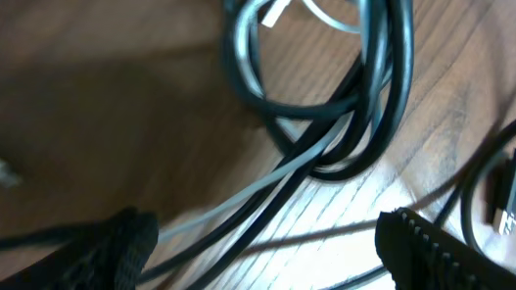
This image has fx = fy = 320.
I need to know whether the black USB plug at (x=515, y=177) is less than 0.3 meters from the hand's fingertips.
yes
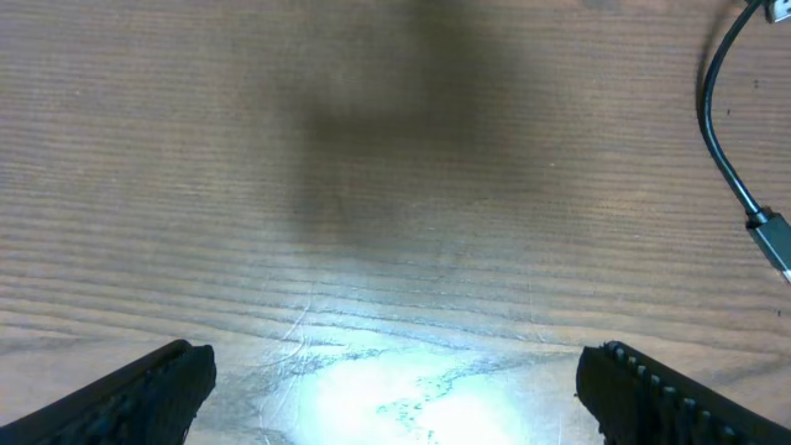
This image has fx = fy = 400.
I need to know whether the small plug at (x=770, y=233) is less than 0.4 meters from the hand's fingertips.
yes
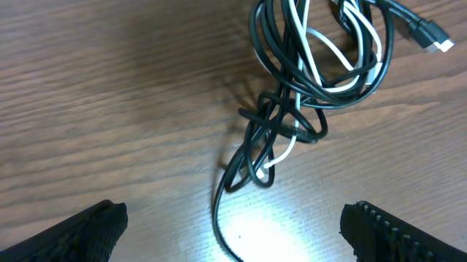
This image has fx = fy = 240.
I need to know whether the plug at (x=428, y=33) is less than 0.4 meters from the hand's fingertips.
yes
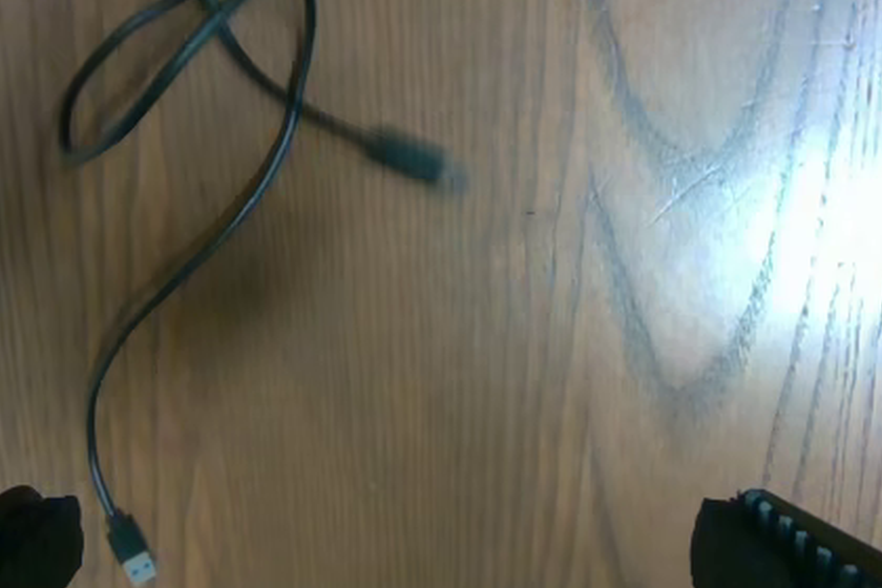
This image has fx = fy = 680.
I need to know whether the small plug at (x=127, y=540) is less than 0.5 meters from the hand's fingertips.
yes
